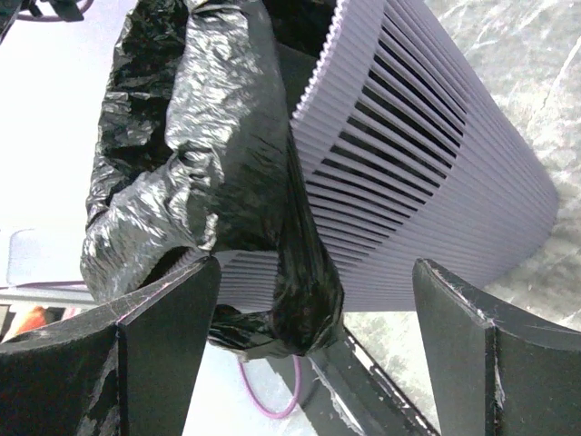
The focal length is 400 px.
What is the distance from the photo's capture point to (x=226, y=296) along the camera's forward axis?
197 mm

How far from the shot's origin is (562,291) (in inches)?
12.02

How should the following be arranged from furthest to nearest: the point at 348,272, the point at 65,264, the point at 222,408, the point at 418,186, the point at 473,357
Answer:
1. the point at 222,408
2. the point at 65,264
3. the point at 348,272
4. the point at 418,186
5. the point at 473,357

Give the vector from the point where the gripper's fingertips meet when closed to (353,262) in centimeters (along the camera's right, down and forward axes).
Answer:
(2.5, 0.6, 6.7)

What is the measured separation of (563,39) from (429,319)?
0.377 metres

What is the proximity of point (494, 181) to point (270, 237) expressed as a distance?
161 mm

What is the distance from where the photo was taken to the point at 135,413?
91 mm

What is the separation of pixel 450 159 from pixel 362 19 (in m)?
0.086

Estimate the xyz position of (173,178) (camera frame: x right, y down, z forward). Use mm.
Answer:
(-38, -13, 135)

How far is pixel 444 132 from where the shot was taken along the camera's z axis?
18.2cm

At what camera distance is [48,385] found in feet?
0.211

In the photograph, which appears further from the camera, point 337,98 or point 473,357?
point 337,98

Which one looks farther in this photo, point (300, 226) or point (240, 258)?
point (240, 258)

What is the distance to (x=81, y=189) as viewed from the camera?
736 mm

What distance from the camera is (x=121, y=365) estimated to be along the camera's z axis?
0.085 meters

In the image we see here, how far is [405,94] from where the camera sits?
0.507 feet

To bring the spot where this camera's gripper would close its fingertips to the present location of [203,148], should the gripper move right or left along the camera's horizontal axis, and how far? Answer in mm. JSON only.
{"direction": "left", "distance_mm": 37}

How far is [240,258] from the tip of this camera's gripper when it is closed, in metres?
0.042

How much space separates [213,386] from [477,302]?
650 millimetres

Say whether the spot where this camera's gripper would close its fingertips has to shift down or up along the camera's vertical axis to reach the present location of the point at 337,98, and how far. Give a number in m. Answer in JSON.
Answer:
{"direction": "up", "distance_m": 0.059}

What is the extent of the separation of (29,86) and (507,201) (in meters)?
0.740

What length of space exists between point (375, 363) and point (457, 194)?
0.938ft

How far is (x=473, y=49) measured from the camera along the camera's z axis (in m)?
0.425

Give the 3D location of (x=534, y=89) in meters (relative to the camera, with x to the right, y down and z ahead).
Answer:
(0.239, -0.126, 0.361)

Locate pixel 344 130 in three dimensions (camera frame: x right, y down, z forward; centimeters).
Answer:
(2.0, -3.2, 14.3)

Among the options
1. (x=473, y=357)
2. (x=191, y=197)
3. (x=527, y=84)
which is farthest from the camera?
(x=527, y=84)
